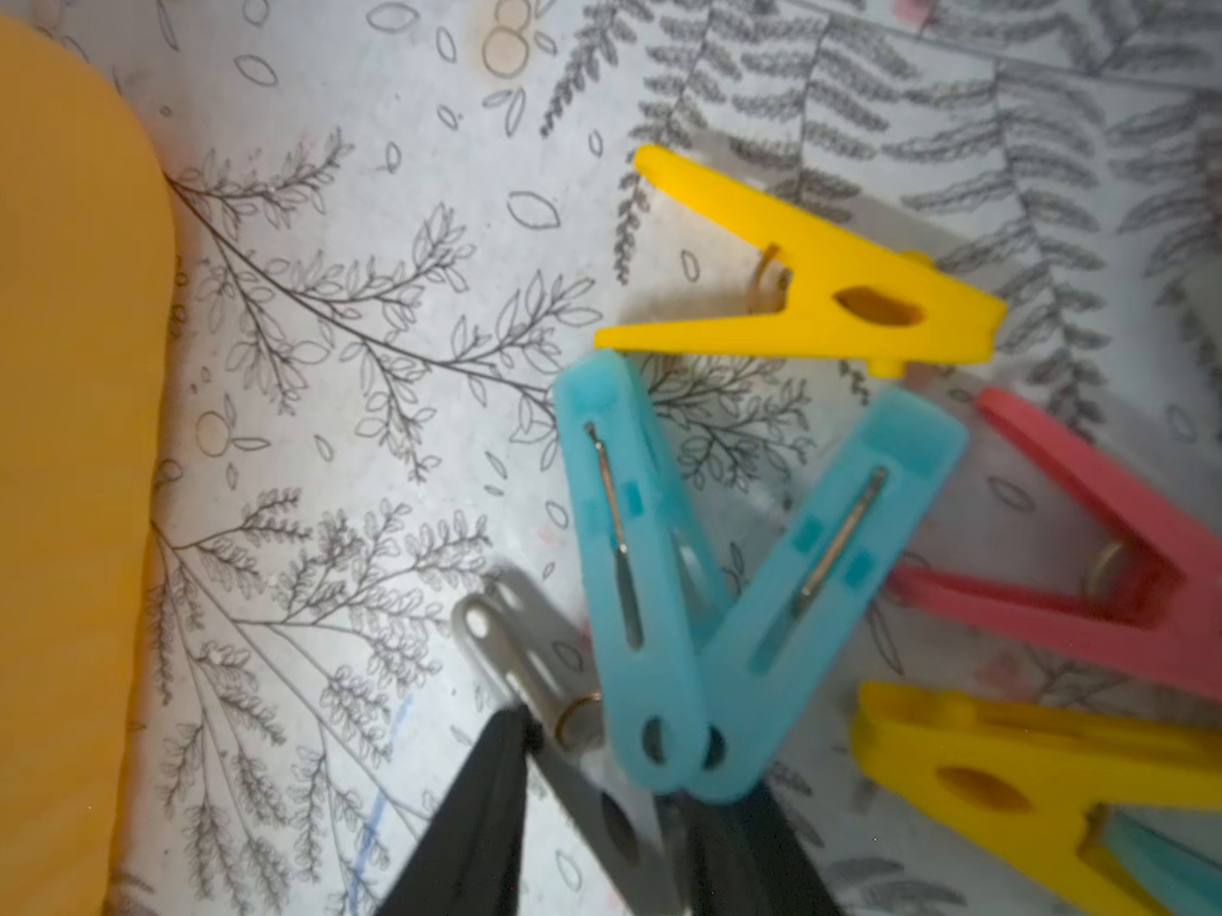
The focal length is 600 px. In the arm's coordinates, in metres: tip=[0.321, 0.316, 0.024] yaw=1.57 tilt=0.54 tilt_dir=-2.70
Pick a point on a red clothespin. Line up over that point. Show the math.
Red clothespin: at (1205, 625)
Going straight down, the gripper lands at: (618, 720)
Error right in the image ≈ 0.075 m
Error up in the image ≈ 0.025 m
Image right, in the arm's axes = (cos(yaw), sin(yaw)) = (cos(1.57), sin(1.57)) = (0.001, 1.000)
Image up, in the arm's axes = (-sin(yaw), cos(yaw)) = (-1.000, 0.001)
Move = error right × image right + error up × image up = 0.075 × (0.001, 1.000) + 0.025 × (-1.000, 0.001) = (-0.025, 0.075) m
New position = tip + move = (0.321, 0.316) + (-0.025, 0.075) = (0.296, 0.391) m
Length of the move = √((-0.025)² + 0.075²) = 0.079 m
Lined up to begin with (within 0.02 m)? 0.079 ≥ 0.02, so no
